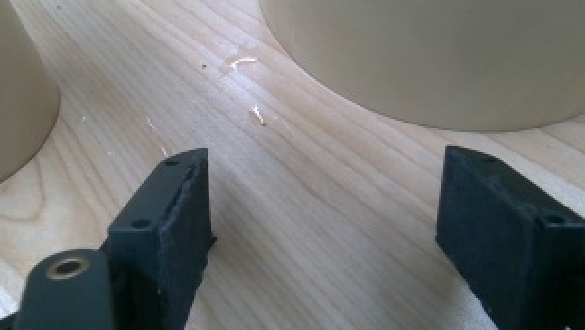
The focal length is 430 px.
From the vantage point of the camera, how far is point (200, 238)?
0.280 feet

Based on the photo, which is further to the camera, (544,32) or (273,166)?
(273,166)

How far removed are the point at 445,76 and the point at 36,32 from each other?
0.433 feet

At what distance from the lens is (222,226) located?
0.11 meters

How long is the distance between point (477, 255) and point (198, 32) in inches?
4.32

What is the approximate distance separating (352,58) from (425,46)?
0.069 feet

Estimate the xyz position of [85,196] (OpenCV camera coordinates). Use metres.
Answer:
(-0.055, 0.008, 0.113)

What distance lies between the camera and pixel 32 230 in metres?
0.11

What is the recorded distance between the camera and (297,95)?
0.426 ft

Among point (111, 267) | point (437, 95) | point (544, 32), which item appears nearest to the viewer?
point (111, 267)

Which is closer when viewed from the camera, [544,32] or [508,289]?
[508,289]

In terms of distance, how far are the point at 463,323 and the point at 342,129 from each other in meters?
0.06

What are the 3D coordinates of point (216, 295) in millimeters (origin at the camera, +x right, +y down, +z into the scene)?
(-18, 31, 102)

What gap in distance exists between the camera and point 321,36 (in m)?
0.12

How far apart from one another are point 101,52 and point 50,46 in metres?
0.02

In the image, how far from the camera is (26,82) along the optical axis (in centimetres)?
10.9

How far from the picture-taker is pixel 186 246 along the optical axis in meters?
0.07

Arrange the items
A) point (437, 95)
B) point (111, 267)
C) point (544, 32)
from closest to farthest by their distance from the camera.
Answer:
point (111, 267), point (544, 32), point (437, 95)

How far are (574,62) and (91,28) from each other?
14.2cm

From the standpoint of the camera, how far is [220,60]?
136 mm

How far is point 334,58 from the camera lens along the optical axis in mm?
119

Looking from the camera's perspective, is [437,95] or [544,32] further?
[437,95]

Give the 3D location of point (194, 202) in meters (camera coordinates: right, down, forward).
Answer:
(-0.019, 0.007, 0.082)
